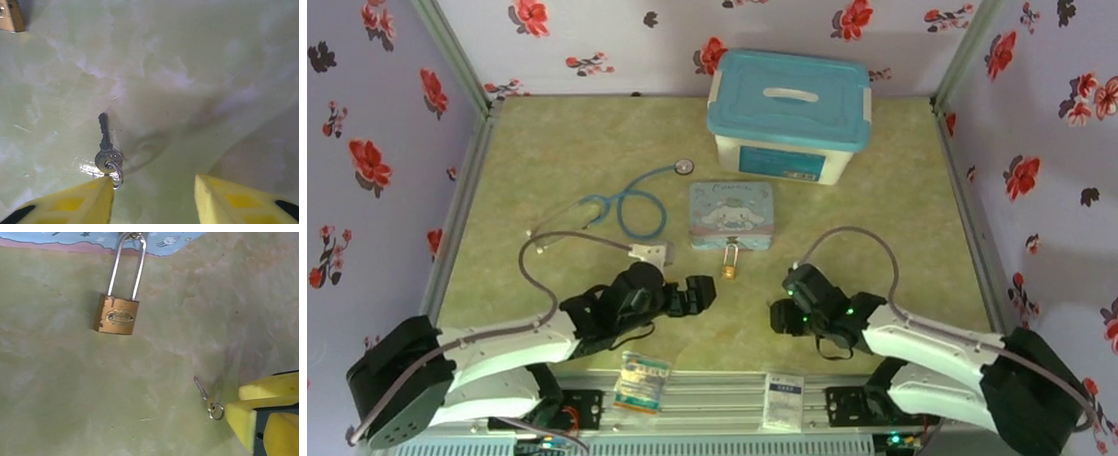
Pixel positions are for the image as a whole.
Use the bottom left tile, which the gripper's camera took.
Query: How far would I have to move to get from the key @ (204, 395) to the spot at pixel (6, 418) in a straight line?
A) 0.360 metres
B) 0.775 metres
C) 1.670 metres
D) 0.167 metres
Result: D) 0.167 metres
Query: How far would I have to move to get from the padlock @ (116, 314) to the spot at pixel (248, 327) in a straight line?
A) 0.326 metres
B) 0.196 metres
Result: B) 0.196 metres
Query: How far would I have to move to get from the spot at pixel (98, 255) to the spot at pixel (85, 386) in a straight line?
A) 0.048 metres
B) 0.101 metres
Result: B) 0.101 metres
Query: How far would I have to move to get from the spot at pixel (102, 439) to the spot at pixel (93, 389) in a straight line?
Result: 0.032 metres
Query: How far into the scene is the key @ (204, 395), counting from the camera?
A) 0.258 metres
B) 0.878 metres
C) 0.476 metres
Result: A) 0.258 metres
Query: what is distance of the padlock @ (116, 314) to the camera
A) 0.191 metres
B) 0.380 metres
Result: A) 0.191 metres
